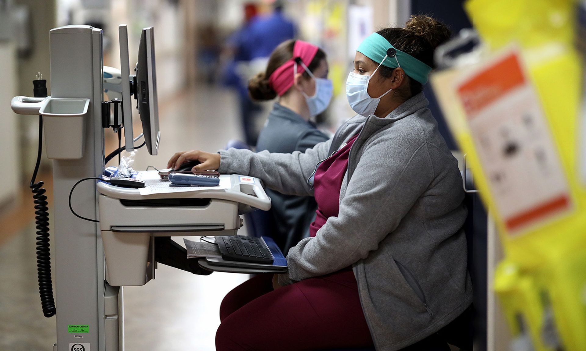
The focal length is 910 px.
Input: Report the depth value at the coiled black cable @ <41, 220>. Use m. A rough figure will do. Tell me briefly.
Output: Roughly 2.4m from the viewpoint.
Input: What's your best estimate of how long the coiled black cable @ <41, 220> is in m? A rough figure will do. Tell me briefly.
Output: Somewhere around 0.7m.
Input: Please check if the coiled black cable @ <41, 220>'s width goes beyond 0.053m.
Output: Nope
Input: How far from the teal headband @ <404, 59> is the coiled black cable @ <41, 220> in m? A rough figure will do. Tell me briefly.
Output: Approximately 1.0m.
